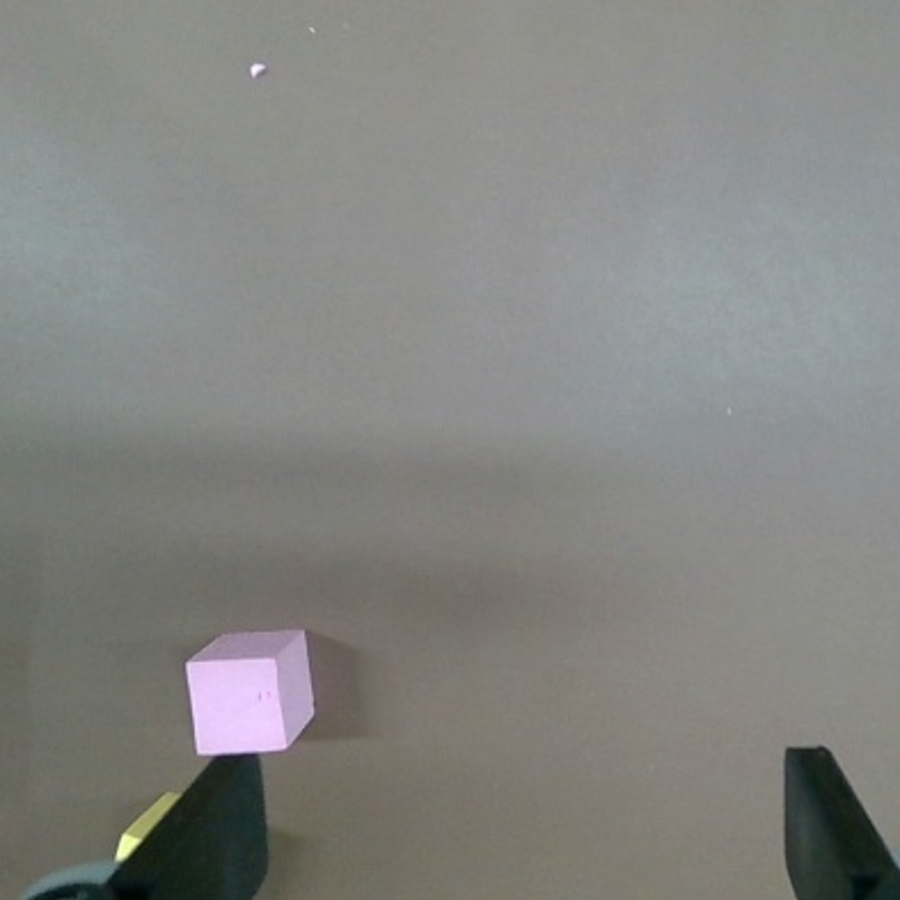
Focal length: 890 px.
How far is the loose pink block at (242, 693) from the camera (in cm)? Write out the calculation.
True size ~ 8.1 cm
Edges: (188, 699), (313, 687)
Size in the image = sqrt((313 - 188)**2 + (699 - 687)**2) = 126 px
Distance = focal length * true size / size in the image = 890 * 8.1 / 126 = 57.2 cm
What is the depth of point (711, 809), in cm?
62.8
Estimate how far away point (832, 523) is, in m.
0.610
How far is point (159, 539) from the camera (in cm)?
62.5
